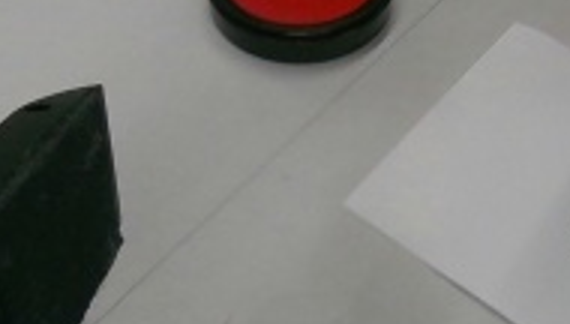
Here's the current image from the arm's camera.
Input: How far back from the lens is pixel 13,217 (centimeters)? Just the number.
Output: 7.6
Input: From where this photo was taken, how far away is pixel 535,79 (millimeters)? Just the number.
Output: 225
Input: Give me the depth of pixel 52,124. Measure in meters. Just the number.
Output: 0.089
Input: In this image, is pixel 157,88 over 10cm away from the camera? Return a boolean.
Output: true
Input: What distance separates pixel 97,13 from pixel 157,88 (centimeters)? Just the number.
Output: 4.6
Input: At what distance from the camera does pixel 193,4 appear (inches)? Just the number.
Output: 9.9
